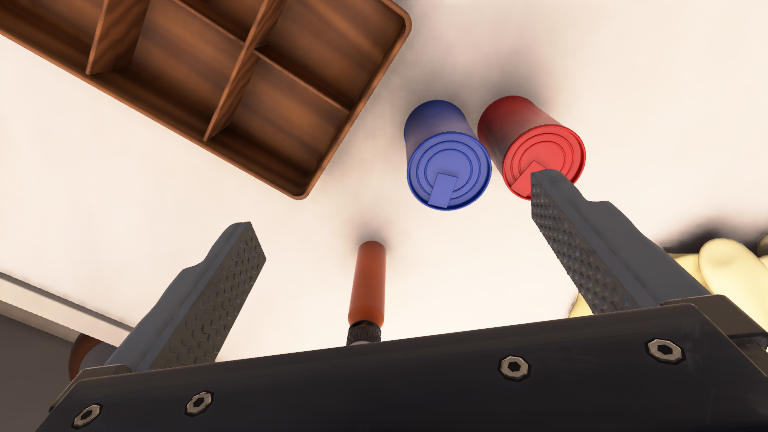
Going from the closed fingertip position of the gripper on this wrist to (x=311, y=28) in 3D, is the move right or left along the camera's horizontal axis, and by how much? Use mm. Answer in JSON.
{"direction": "left", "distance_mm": 58}

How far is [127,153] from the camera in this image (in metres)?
0.35

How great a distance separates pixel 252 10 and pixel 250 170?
0.12 meters

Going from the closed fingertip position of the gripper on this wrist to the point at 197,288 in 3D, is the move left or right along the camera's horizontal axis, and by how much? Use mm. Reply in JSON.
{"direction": "left", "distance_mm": 60}

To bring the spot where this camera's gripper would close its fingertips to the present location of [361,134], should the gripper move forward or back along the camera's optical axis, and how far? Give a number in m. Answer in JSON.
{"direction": "forward", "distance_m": 0.182}

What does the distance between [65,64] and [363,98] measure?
0.678 ft

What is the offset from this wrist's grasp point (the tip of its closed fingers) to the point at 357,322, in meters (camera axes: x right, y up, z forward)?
(-0.022, -0.080, 0.138)

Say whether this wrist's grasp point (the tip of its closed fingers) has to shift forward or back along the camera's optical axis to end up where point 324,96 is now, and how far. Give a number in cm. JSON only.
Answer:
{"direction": "forward", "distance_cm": 13.1}

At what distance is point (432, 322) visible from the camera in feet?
1.45

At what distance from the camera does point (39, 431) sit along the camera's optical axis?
64 mm

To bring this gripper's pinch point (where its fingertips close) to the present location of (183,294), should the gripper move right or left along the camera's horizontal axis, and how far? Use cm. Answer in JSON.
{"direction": "left", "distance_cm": 6.3}

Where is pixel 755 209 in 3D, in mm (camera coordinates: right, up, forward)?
(353, 6, 361)

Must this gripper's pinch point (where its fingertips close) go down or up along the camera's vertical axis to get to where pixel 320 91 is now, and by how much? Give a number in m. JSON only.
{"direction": "up", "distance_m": 0.094}

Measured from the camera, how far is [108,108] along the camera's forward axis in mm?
329

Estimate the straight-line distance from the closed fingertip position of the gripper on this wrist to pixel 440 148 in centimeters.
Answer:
10.8

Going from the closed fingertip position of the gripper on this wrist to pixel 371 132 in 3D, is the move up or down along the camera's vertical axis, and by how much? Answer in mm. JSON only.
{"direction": "up", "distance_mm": 75}

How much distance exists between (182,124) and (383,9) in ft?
0.57

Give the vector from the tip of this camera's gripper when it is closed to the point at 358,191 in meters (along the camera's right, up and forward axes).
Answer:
(-0.026, 0.025, 0.210)

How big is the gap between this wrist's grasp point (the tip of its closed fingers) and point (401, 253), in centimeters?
24.6

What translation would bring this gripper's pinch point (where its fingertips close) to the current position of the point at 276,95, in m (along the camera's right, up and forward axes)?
(-0.092, 0.102, 0.164)
